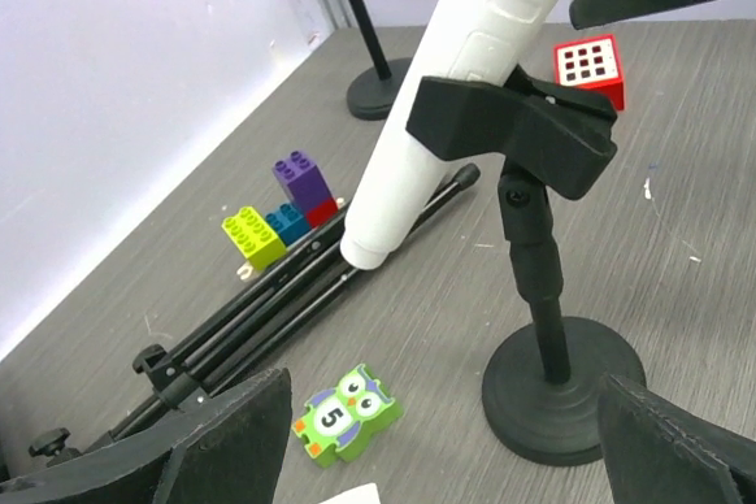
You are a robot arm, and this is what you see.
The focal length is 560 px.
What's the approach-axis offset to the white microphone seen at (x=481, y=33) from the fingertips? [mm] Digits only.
119

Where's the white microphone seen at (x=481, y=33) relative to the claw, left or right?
right

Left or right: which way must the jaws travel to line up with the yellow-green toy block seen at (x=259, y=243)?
left

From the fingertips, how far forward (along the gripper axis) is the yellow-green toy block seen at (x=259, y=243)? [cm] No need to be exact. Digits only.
26

